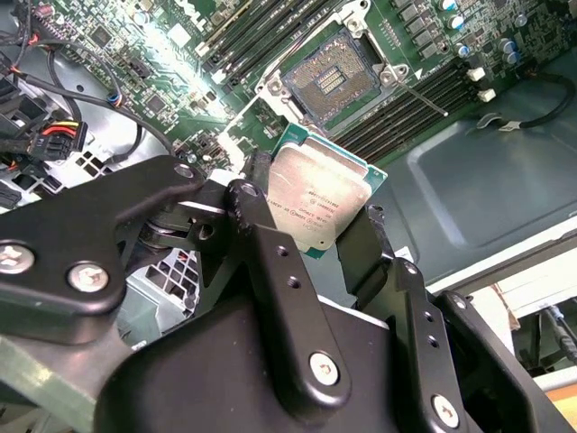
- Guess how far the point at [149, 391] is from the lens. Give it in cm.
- Approximately 5.2 centimetres.
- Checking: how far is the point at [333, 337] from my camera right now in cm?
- Approximately 6.9 centimetres.
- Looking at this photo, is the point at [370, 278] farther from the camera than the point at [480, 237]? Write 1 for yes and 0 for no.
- 0
